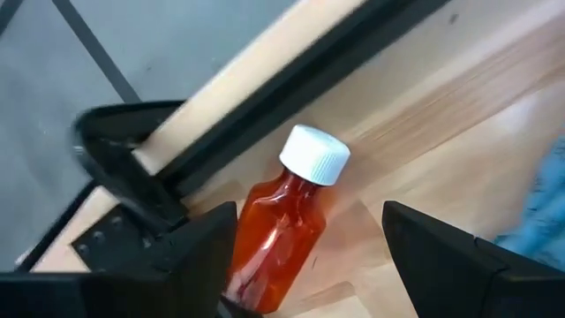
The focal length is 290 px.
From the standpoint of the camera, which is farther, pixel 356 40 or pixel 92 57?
pixel 92 57

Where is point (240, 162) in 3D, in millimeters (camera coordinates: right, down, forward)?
(-27, 0, 171)

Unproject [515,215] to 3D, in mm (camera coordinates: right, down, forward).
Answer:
(112, 26, 138)

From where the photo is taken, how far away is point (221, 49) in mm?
1031

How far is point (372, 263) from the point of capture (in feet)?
0.542

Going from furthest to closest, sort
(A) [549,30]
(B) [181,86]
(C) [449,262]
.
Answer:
1. (B) [181,86]
2. (A) [549,30]
3. (C) [449,262]

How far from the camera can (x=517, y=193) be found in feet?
0.443

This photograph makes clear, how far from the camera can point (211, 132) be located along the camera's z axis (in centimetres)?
14.8

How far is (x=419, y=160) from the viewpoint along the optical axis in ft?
0.471

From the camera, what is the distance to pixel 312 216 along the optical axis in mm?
144

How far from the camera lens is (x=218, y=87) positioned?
16.3cm

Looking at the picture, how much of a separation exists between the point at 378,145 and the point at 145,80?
1228 mm

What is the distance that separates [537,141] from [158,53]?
4.007 ft

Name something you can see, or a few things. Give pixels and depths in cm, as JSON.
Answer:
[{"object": "black frame rail", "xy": [291, 97], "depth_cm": 13.3}]

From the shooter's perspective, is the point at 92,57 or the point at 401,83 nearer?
the point at 401,83

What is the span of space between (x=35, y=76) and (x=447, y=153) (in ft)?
5.692

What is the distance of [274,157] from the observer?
16.5 cm

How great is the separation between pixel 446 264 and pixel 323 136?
0.263 ft
